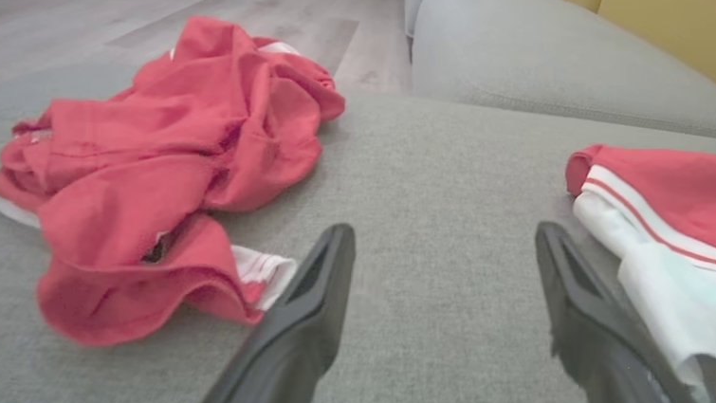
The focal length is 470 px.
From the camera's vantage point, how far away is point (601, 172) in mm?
238

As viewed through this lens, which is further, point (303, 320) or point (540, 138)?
point (540, 138)

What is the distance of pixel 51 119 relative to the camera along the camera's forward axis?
26.1 centimetres

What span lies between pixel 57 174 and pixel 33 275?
0.044m

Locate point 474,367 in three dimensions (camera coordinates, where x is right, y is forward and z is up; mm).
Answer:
(47, 184, -68)

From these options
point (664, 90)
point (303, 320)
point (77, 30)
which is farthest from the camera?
point (77, 30)

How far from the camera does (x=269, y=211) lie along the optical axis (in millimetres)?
256

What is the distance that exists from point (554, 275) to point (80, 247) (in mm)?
167

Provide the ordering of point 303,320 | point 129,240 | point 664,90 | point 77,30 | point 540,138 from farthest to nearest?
1. point 77,30
2. point 664,90
3. point 540,138
4. point 129,240
5. point 303,320

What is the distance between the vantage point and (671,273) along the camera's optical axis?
0.192m

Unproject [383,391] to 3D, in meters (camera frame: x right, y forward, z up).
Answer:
(0.010, 0.176, -0.072)

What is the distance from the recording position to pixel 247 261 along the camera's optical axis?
8.56 inches

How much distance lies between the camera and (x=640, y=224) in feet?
0.743

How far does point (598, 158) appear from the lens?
0.801 feet

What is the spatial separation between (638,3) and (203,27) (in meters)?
1.358

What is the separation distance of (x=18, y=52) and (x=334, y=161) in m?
1.589

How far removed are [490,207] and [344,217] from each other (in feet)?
0.290

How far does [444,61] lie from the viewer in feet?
2.675

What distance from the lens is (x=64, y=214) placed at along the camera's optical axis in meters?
0.191

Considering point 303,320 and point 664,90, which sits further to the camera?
point 664,90

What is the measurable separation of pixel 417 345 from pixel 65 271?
131 millimetres

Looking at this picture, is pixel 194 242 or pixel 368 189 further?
pixel 368 189

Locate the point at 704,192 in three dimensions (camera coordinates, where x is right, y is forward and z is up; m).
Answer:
(0.198, 0.236, 0.005)
